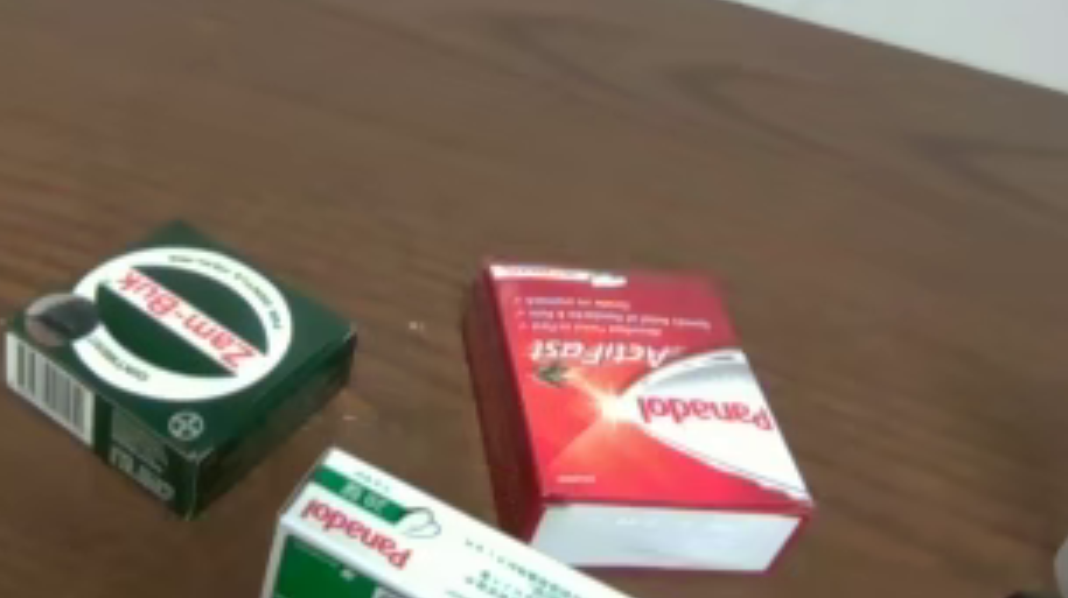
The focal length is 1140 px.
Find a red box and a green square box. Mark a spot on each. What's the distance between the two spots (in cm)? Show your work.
Red box: at (635, 445), depth ≈ 28.2 cm
Green square box: at (176, 358), depth ≈ 27.9 cm
Difference in the image plane ≈ 11.5 cm
Depth difference = 28.2 - 27.9 = 0.3 cm
Total distance = √(difference in the image plane² + depth difference²) = √(11.5² + 0.3²) = 11.5 cm
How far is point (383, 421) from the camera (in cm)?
31.1
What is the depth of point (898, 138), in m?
0.503
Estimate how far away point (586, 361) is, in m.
0.302
